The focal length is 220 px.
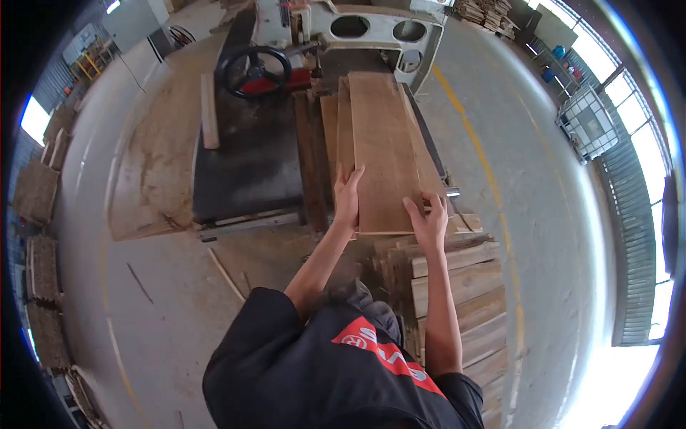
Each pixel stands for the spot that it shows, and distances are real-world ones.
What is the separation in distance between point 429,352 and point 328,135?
0.655m

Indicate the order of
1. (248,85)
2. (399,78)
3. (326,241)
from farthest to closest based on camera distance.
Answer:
(399,78)
(248,85)
(326,241)

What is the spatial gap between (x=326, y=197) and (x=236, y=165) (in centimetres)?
36.1

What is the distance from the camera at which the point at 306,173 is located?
0.630 m

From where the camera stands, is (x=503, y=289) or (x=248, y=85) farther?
(x=503, y=289)

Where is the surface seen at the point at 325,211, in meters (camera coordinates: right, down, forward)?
(-0.051, -0.038, 0.630)

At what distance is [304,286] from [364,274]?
3.345 ft

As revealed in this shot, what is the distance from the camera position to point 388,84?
561 mm

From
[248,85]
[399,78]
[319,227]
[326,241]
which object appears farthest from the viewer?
[399,78]

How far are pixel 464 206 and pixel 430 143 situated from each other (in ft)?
3.539

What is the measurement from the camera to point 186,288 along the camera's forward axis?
123.5 centimetres

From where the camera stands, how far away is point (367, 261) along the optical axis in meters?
1.419

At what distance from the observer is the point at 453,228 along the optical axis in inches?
58.33

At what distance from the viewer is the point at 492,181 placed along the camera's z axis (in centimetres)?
164.6

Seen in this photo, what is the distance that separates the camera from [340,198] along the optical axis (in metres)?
0.457

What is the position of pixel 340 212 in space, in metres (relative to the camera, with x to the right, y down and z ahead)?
(-0.005, -0.025, 0.445)

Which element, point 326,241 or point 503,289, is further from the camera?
point 503,289

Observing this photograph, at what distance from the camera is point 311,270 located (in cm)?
41.9

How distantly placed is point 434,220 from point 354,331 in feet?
0.846

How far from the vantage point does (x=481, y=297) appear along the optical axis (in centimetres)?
86.3

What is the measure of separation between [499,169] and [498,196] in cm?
30.7

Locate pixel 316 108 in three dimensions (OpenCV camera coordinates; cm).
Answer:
(-9.3, -41.1, 70.1)

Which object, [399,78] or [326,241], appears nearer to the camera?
[326,241]
